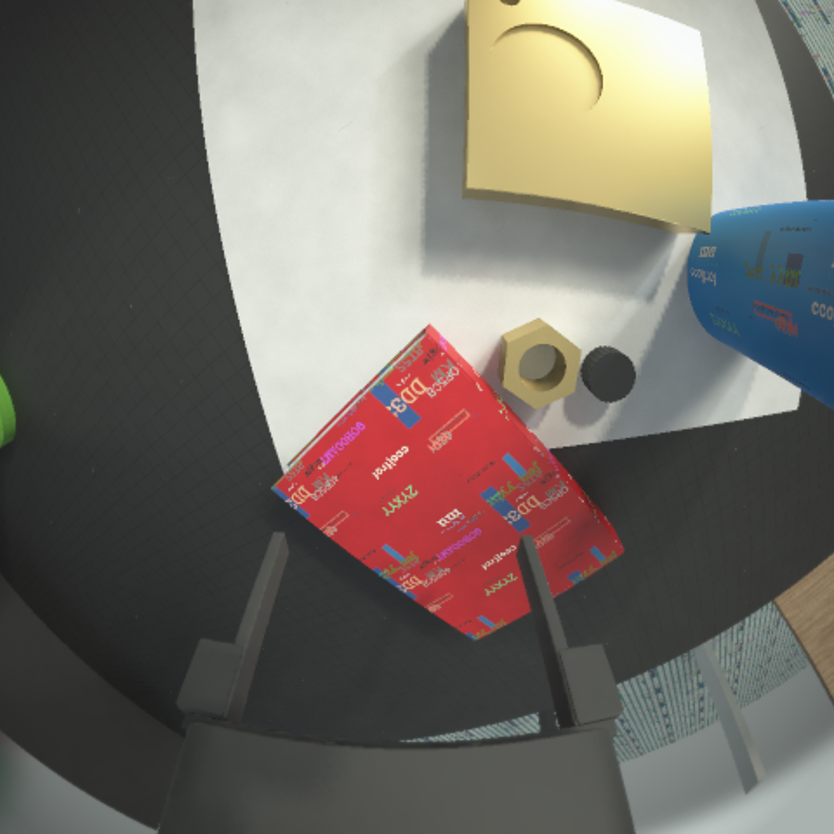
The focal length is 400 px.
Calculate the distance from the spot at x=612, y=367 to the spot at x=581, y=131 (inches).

around 4.7 inches

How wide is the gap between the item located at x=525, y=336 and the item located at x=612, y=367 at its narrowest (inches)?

around 0.4 inches

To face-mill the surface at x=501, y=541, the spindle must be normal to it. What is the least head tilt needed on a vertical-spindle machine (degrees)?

around 0°

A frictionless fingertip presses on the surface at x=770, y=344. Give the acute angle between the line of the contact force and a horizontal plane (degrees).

around 2°

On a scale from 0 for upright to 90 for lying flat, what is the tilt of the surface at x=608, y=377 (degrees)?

around 90°

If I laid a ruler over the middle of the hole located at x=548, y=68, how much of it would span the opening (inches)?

around 2.1 inches

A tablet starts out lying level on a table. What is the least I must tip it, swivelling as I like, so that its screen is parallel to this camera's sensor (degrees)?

around 23°

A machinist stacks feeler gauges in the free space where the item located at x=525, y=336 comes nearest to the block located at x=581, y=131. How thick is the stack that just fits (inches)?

around 2.3 inches

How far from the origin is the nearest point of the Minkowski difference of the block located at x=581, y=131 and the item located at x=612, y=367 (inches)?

around 2.8 inches

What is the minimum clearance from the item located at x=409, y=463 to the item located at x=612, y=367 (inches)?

around 1.6 inches

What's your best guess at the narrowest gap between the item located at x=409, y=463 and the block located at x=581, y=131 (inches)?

around 2.7 inches

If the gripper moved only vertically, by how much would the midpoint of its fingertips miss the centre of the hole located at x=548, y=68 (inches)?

around 8.3 inches

